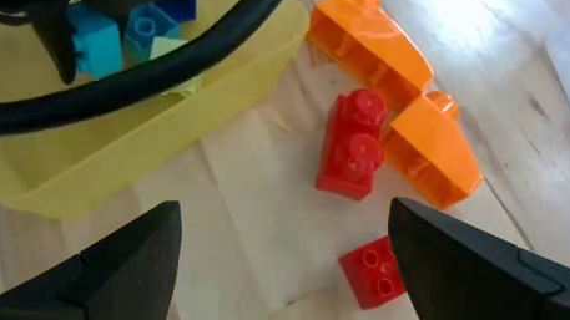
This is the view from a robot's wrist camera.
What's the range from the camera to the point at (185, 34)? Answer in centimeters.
28.7
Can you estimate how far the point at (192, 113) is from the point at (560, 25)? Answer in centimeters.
32.4
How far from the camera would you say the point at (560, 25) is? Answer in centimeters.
35.2
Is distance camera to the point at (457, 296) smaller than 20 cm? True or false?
true
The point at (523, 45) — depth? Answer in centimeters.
35.8
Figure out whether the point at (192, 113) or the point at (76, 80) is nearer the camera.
point at (192, 113)
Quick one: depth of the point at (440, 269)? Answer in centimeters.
8.6
